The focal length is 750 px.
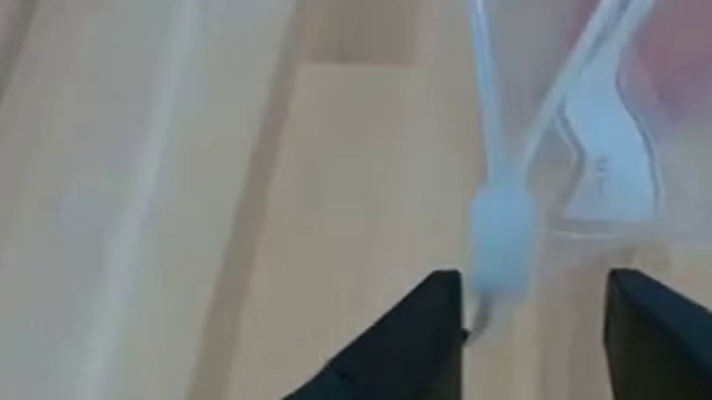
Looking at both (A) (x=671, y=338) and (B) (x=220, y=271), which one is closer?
(A) (x=671, y=338)

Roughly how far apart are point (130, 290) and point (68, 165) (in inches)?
2.25

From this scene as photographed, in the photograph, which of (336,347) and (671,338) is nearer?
(671,338)

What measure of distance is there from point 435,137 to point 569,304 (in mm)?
70

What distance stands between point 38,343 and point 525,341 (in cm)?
16.2

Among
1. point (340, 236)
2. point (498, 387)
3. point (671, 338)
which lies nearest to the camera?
point (671, 338)

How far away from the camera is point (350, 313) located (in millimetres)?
236

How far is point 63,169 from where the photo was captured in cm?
28.5

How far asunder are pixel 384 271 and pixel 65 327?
0.110 meters

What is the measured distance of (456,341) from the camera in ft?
0.291

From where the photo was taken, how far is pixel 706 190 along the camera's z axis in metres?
0.217

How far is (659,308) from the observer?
0.085 metres

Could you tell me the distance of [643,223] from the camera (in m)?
0.218

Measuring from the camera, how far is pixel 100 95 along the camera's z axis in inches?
11.50

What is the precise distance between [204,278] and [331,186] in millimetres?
51

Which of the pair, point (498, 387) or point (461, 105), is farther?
point (461, 105)

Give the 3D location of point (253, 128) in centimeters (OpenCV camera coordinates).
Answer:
(-3.5, -2.5, 26.9)

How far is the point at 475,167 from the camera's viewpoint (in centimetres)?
24.1

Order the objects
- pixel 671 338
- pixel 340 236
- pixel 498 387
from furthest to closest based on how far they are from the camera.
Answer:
pixel 340 236, pixel 498 387, pixel 671 338

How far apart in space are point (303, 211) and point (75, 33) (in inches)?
5.02

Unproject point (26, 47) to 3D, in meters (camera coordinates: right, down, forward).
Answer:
(-0.129, -0.061, 0.311)

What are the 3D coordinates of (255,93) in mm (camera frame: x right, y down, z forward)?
(-35, -38, 273)

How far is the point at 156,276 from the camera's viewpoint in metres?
0.260
